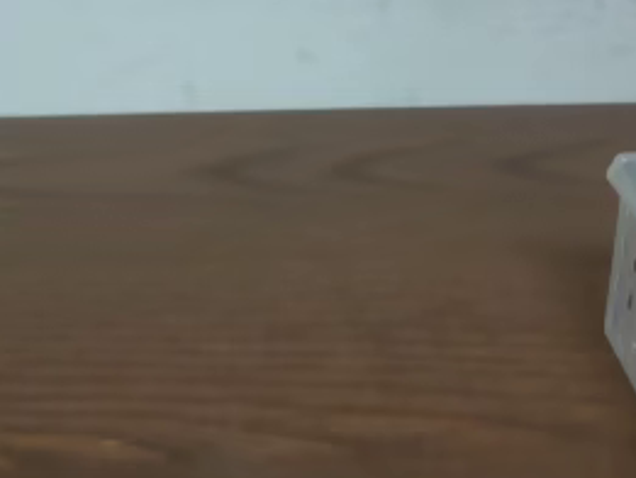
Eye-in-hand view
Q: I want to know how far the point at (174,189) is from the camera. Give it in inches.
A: ~20.1 inches
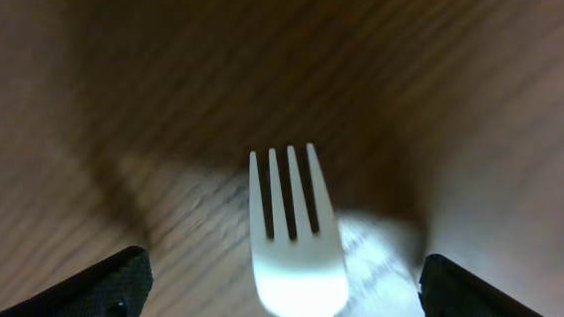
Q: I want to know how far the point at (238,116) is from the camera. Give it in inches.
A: ~3.4 inches
